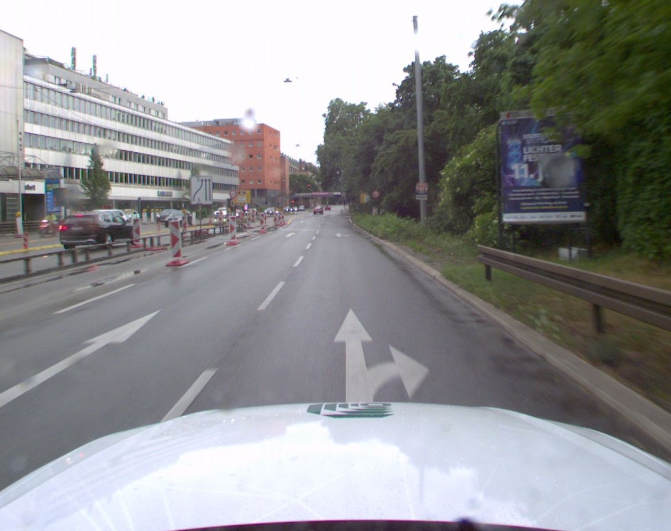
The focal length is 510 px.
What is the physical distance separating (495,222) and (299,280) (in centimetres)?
651

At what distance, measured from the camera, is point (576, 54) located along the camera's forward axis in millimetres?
5710

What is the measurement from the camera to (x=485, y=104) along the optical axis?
2257cm

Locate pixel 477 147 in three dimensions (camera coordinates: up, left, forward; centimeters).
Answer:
(476, -576, 2041)

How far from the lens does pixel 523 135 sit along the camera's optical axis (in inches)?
462

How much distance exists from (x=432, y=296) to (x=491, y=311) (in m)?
1.84

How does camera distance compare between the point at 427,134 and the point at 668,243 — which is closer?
the point at 668,243

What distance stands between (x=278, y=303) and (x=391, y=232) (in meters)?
15.3

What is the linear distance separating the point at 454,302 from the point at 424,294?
1.02 m

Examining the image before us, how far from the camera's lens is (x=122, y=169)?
78.3 m

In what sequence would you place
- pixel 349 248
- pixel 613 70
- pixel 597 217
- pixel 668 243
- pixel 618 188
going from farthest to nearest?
pixel 349 248, pixel 597 217, pixel 618 188, pixel 668 243, pixel 613 70

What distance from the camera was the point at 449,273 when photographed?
35.2ft

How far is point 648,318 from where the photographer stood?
4.23m

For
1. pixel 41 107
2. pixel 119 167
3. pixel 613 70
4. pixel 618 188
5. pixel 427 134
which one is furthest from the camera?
pixel 119 167

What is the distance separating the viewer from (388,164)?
30.7 metres

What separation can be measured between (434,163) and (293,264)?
21.0 m

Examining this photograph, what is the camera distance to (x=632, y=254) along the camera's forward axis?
10.8m

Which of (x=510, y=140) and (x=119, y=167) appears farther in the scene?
(x=119, y=167)

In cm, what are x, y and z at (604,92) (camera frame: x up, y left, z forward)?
(223, -351, 644)

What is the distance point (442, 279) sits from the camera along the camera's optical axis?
34.8 feet

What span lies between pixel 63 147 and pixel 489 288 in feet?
240

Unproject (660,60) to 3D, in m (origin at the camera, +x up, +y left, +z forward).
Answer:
(2.43, -3.91, 5.90)

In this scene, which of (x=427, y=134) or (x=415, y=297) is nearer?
(x=415, y=297)
